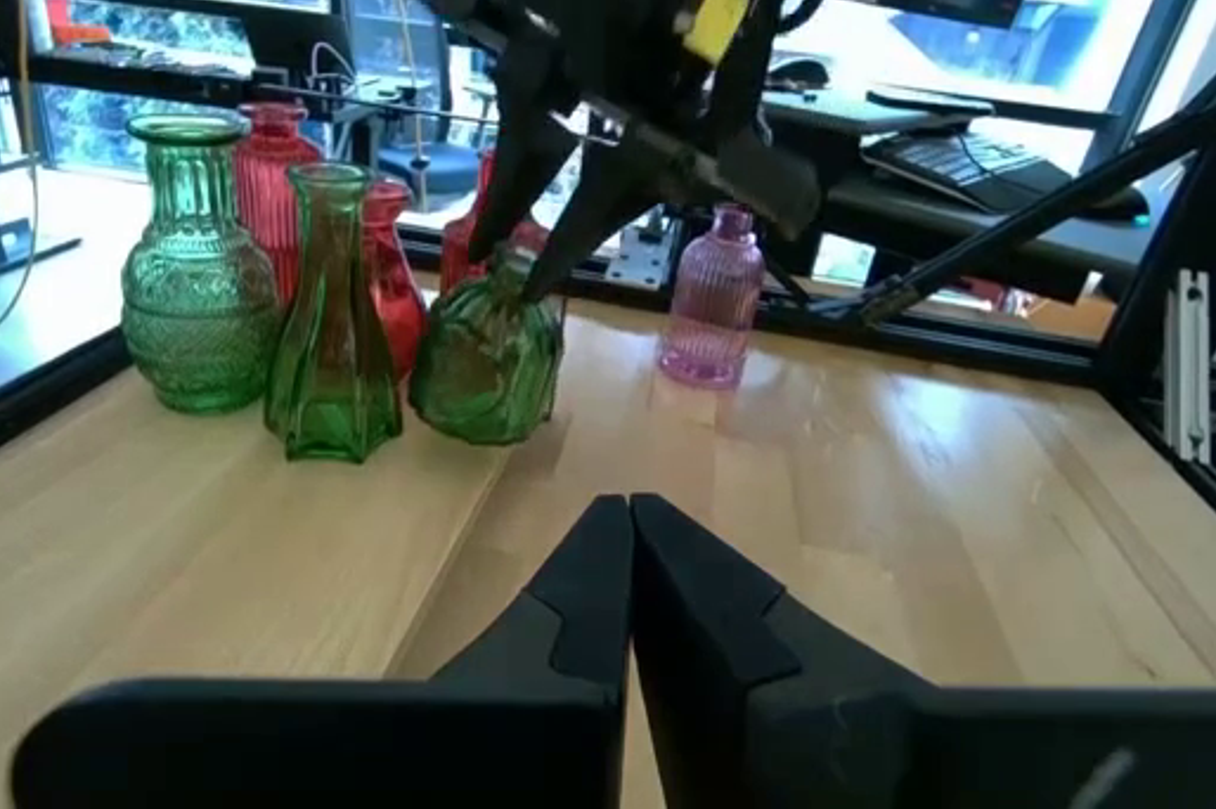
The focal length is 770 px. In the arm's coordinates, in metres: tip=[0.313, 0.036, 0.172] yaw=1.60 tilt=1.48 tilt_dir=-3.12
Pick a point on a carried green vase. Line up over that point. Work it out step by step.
Carried green vase: at (483, 379)
Spot straight below the gripper: below the image
Gap right in the image ≈ -0.032 m
Gap up in the image ≈ 0.222 m
Image right, in the arm's axes = (cos(yaw), sin(yaw)) = (cos(1.60), sin(1.60)) = (-0.029, 1.000)
Image up, in the arm's axes = (-sin(yaw), cos(yaw)) = (-1.000, -0.029)
Move = gap right * image right + gap up * image up = -0.032 * (-0.029, 1.000) + 0.222 * (-1.000, -0.029) = (-0.221, -0.038) m
Goal = tip + move = (0.313, 0.036) + (-0.221, -0.038) = (0.092, -0.002) m
Length of the move = sqrt((-0.221)^2 + (-0.038)^2) = 0.224 m
Lined up to begin with (within 0.02 m)? 0.224 >= 0.02, so no
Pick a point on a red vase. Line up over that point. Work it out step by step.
Red vase: at (389, 275)
Spot straight below the gripper: below the image
Gap right in the image ≈ -0.090 m
Gap up in the image ≈ 0.301 m
Image right, in the arm's axes = (cos(yaw), sin(yaw)) = (cos(1.60), sin(1.60)) = (-0.029, 1.000)
Image up, in the arm's axes = (-sin(yaw), cos(yaw)) = (-1.000, -0.029)
Move = gap right * image right + gap up * image up = -0.090 * (-0.029, 1.000) + 0.301 * (-1.000, -0.029) = (-0.298, -0.099) m
Goal = tip + move = (0.313, 0.036) + (-0.298, -0.099) = (0.015, -0.063) m
Length of the move = sqrt((-0.298)^2 + (-0.099)^2) = 0.314 m
Lined up to begin with (within 0.02 m)? 0.314 >= 0.02, so no
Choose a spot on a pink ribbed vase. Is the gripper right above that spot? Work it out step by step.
Pink ribbed vase: at (720, 275)
Spot straight below the gripper: below the image
Gap right in the image ≈ 0.114 m
Gap up in the image ≈ 0.421 m
Image right, in the arm's axes = (cos(yaw), sin(yaw)) = (cos(1.60), sin(1.60)) = (-0.029, 1.000)
Image up, in the arm's axes = (-sin(yaw), cos(yaw)) = (-1.000, -0.029)
Move = gap right * image right + gap up * image up = 0.114 * (-0.029, 1.000) + 0.421 * (-1.000, -0.029) = (-0.424, 0.102) m
Goal = tip + move = (0.313, 0.036) + (-0.424, 0.102) = (-0.111, 0.138) m
Length of the move = sqrt((-0.424)^2 + 0.102^2) = 0.436 m
Lined up (within 0.02 m)? 0.436 >= 0.02, so no
